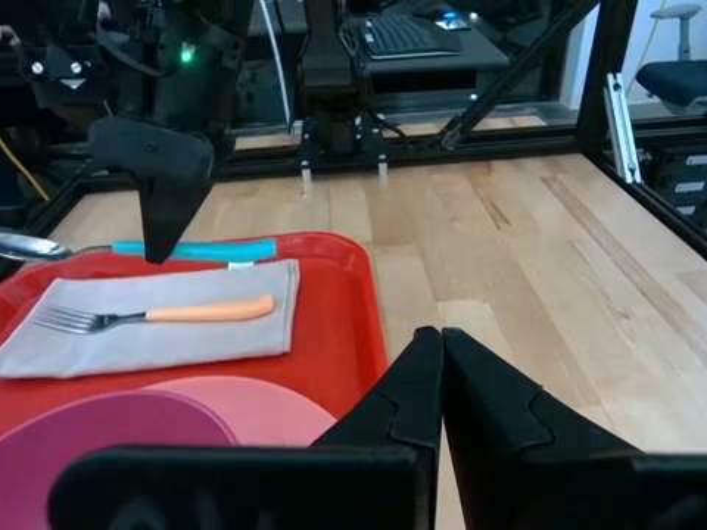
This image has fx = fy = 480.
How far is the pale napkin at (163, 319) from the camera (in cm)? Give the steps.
Physical size ≈ 23.3 cm
Edge pixels: (12, 333), (293, 308)
Apparent size = √((293 − 12)² + (333 − 308)²) = 282 px
Depth = focal length × physical size ÷ apparent size = 480 × 23.3 ÷ 282 = 39.7 cm
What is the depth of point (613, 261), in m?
0.477
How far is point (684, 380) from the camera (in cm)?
35.2
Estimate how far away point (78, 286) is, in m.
0.452
